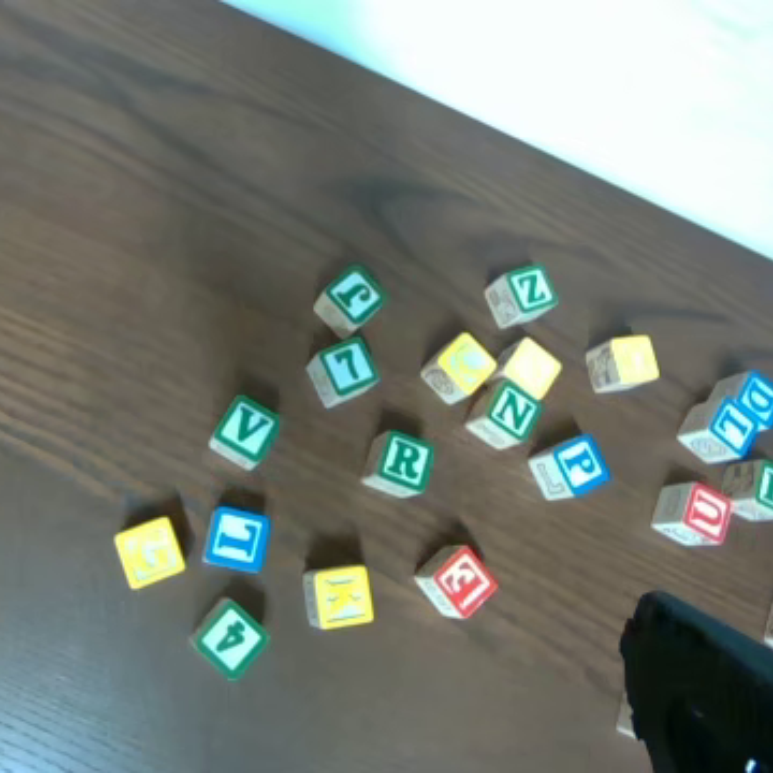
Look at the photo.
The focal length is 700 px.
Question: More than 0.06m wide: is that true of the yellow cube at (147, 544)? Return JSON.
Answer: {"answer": false}

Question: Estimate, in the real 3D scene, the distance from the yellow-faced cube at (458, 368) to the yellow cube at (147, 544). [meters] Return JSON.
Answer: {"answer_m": 0.211}

